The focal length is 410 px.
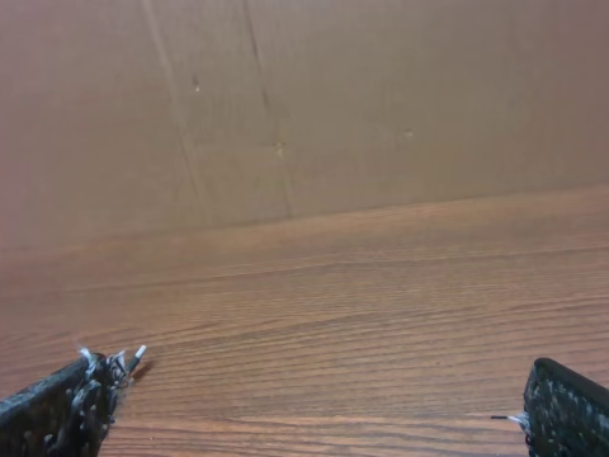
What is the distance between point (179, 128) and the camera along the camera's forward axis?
635 millimetres

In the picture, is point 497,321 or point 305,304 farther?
point 305,304

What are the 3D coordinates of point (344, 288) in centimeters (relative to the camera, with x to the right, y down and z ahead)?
(4.5, 6.7, 45.4)

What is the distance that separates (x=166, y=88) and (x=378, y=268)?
15.92 inches

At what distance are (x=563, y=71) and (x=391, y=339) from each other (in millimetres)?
418

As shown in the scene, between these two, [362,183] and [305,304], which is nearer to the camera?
[305,304]

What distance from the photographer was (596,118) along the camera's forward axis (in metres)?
0.522

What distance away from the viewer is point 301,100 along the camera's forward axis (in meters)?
0.584

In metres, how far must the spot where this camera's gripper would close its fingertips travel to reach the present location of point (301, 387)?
0.264

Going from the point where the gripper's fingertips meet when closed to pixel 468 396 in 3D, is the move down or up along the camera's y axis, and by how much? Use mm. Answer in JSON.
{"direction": "down", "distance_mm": 89}

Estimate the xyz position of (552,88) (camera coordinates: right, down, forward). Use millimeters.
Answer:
(325, -183, 516)

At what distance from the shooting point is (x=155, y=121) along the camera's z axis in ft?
2.090

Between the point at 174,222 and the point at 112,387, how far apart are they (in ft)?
2.116

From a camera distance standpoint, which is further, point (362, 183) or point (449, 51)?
point (362, 183)

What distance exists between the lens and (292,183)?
2.105 feet

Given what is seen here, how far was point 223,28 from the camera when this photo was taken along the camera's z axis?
22.06 inches

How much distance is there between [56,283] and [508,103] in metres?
0.691

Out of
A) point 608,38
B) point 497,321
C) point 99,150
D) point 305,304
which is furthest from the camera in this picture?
point 99,150

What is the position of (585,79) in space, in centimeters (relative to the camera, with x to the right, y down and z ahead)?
(36.2, -19.2, 50.4)

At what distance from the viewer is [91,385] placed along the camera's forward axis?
8.4 centimetres

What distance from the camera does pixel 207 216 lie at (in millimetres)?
694

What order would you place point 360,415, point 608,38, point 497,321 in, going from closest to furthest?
point 360,415 < point 497,321 < point 608,38

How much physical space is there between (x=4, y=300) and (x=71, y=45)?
14.95 inches

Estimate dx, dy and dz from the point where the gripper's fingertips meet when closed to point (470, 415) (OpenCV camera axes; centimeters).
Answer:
(11.1, 9.7, 18.7)

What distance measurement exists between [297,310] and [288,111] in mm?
300

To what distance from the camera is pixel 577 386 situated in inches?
2.92

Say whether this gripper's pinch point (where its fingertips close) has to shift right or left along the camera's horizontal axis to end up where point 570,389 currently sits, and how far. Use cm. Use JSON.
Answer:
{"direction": "right", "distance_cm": 4.5}
